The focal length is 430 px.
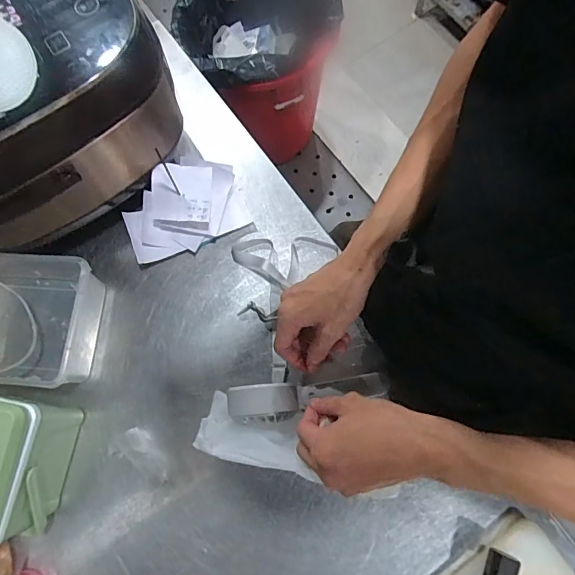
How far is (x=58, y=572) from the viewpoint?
0.508 meters

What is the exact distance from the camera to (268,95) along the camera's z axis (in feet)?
3.596

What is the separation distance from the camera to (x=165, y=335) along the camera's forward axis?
0.581 m

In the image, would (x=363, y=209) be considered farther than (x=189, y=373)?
Yes

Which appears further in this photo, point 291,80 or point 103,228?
point 291,80

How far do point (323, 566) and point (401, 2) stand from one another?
1897 millimetres

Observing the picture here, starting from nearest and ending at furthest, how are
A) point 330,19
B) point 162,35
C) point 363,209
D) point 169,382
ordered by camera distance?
point 169,382 < point 162,35 < point 330,19 < point 363,209

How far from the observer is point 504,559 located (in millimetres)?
500

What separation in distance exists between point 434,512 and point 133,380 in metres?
0.395

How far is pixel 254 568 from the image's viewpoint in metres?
0.512

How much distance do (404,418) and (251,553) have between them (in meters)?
0.267

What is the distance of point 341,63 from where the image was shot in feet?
5.257

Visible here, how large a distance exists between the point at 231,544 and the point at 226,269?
0.332m

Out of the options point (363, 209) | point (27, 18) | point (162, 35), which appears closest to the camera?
point (27, 18)

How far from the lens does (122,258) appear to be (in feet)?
1.974

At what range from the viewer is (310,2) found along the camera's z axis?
1.242 m

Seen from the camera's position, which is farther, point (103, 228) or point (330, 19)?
point (330, 19)

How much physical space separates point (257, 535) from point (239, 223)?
1.264 ft

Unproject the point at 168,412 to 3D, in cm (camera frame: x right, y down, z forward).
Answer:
(-15.1, 15.8, 55.0)

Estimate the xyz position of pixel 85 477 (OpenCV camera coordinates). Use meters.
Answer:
(-0.246, 0.231, 0.526)

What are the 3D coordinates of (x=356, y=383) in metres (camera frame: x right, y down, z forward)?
(0.078, 0.108, 0.512)

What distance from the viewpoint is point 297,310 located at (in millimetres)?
452

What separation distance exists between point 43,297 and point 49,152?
251 millimetres
